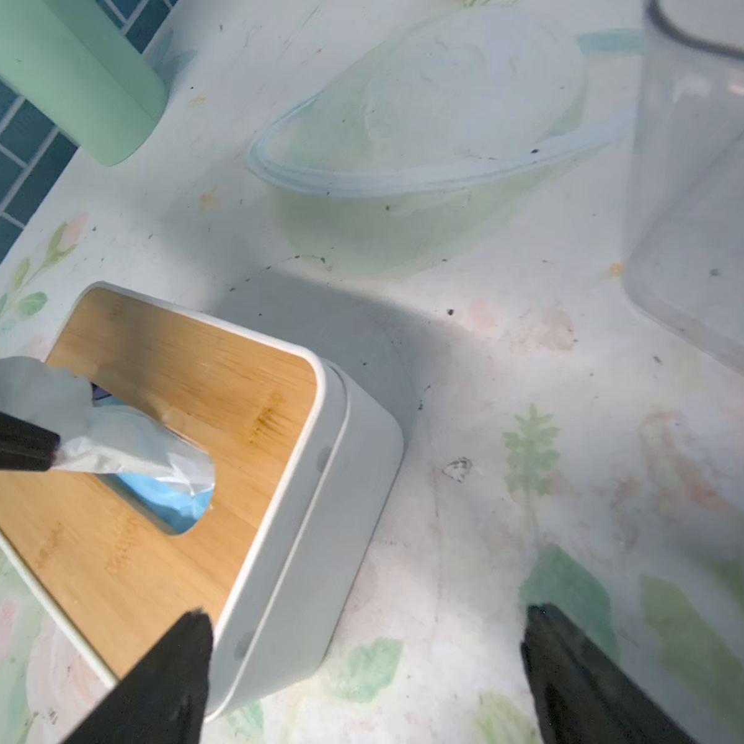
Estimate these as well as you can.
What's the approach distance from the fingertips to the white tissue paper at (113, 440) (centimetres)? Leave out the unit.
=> 5.9
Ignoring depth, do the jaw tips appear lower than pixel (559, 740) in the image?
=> no
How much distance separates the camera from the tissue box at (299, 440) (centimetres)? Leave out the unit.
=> 13.6
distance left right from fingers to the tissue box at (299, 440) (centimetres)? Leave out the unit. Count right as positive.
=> -2.0
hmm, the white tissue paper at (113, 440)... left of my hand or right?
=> left
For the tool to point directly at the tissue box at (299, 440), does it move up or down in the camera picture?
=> up
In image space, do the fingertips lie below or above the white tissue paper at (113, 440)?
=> below
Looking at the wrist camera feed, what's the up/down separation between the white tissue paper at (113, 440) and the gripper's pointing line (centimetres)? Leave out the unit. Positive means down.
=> -0.7
